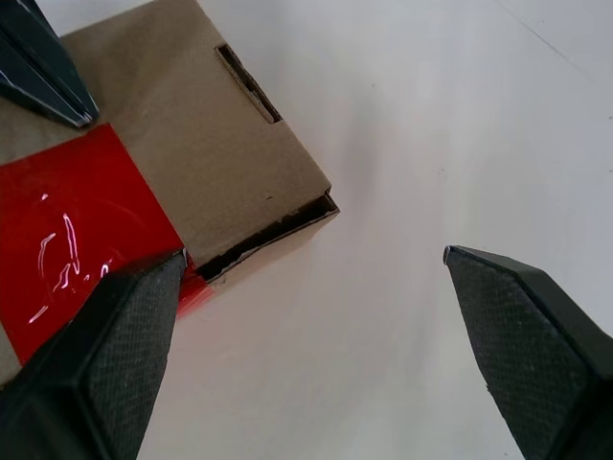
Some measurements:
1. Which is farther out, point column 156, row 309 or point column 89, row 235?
point column 89, row 235
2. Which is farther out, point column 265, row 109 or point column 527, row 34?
point column 527, row 34
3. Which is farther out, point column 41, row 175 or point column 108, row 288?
point column 41, row 175
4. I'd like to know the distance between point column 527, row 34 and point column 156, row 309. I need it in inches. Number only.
10.0
